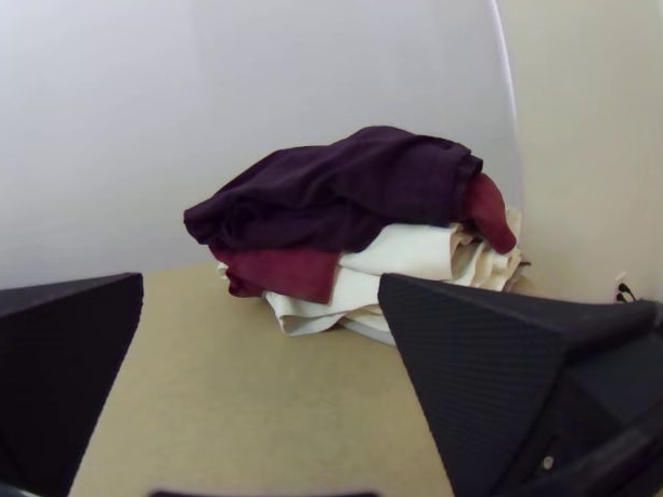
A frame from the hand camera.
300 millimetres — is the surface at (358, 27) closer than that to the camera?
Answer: no
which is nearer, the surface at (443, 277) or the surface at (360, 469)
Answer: the surface at (360, 469)
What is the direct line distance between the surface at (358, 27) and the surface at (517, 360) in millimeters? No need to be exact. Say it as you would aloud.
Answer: six hundred thirty-nine millimetres
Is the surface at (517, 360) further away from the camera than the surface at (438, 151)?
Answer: no
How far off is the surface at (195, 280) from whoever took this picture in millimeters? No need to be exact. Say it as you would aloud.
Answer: four hundred eighty-seven millimetres
